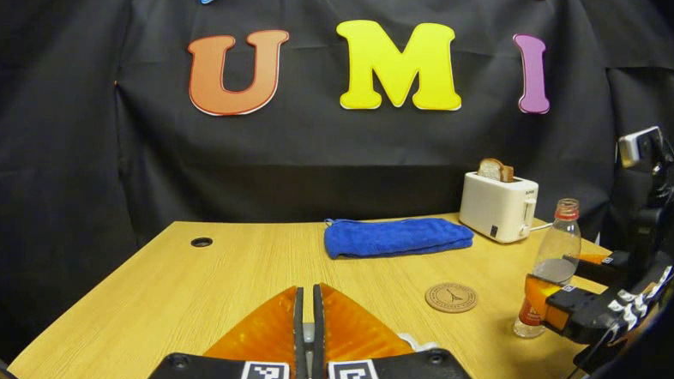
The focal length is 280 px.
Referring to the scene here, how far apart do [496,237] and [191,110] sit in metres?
0.89

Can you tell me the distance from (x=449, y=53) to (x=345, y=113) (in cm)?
38.5

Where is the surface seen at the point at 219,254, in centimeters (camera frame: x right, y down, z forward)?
(-25.0, 16.3, 53.8)

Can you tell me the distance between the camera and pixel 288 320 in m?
0.11

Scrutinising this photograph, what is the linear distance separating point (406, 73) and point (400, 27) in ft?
0.54

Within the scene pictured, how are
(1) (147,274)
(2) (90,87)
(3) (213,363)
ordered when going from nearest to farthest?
(3) (213,363) < (1) (147,274) < (2) (90,87)

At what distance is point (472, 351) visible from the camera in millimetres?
264

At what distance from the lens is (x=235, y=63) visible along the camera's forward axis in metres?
0.66

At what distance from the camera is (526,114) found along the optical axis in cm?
69.3

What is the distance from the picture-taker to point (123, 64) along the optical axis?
58.2 centimetres

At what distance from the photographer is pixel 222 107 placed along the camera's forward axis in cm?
67.4

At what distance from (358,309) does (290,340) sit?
0.130 feet

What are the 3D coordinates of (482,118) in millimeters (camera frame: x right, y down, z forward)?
(432, -225, 700)

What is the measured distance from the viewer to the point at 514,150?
0.73m

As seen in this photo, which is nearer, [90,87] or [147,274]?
[147,274]

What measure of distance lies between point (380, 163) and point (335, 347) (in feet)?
2.16

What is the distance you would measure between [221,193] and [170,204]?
7.43 inches

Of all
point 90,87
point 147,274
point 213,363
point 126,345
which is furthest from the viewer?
point 90,87

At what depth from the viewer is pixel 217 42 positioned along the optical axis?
64.4cm

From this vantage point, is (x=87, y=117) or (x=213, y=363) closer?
(x=213, y=363)

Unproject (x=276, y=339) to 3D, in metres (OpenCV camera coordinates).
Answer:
(-0.022, 0.069, 0.093)

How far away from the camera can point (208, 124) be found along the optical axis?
2.218 feet
